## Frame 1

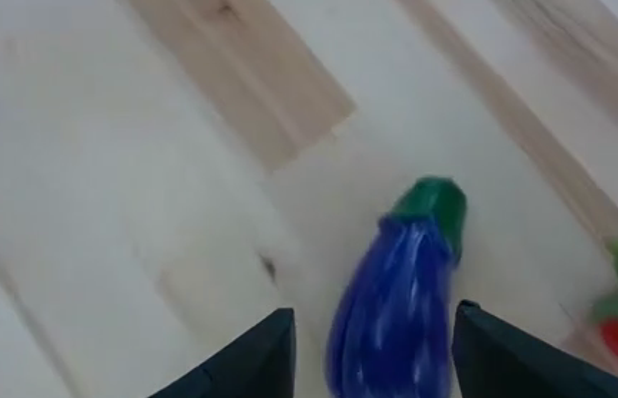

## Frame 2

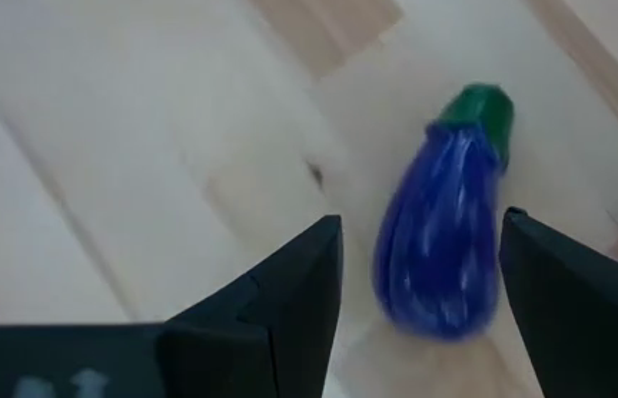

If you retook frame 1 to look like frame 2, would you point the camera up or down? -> Down
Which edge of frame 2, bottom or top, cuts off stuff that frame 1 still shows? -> Top
